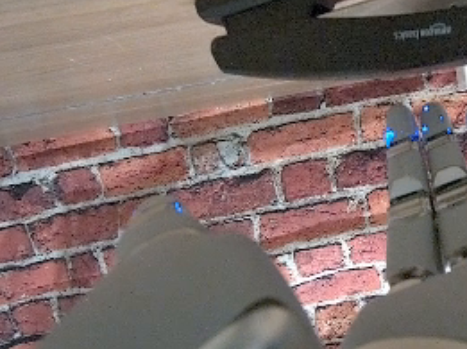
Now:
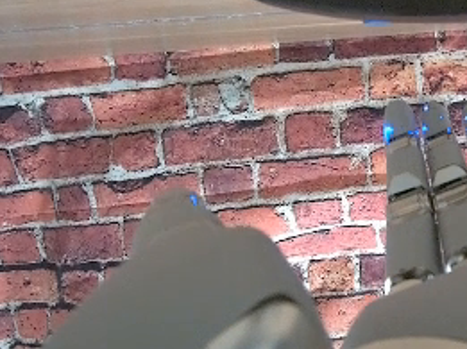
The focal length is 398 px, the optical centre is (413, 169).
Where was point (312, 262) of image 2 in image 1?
[318, 309]
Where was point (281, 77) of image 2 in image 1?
[276, 130]
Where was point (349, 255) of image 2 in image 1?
[355, 298]
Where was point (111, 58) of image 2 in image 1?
[117, 128]
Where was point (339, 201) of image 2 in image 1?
[339, 245]
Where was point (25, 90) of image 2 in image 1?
[39, 166]
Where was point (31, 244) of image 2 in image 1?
[47, 314]
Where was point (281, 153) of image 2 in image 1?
[280, 203]
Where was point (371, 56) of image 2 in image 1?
[361, 101]
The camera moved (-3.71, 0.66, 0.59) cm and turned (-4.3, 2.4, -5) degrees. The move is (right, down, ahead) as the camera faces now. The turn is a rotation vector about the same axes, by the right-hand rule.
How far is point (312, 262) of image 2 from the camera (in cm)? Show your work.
Match in image 1: (318, 309)
Lens distortion: small, but non-square pixels can throw off triangulation
Depth ≈ 75.0 cm
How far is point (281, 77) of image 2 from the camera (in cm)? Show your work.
Match in image 1: (276, 130)
Lens distortion: small, but non-square pixels can throw off triangulation
Depth ≈ 67.9 cm
